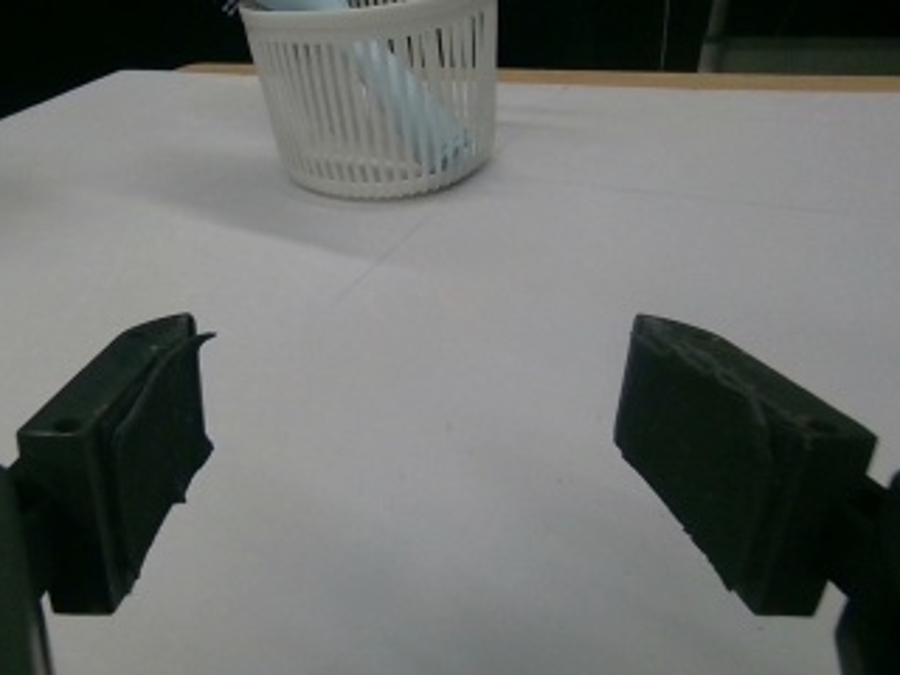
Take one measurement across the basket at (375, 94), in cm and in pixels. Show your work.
Physical span ≈ 11.9 cm
Edge pixels: (265, 99), (493, 99)
Span in the image = 493 − 265 = 228 px
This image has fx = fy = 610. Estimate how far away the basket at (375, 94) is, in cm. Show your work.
Distance = focal length × physical span ÷ span in the image = 610 × 11.9 ÷ 228 = 31.8 cm
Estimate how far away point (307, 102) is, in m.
0.301
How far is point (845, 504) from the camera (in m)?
0.067
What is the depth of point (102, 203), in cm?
38.0
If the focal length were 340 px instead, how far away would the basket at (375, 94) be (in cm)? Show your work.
Distance = focal length × physical span ÷ span in the image = 340 × 11.9 ÷ 228 = 17.7 cm
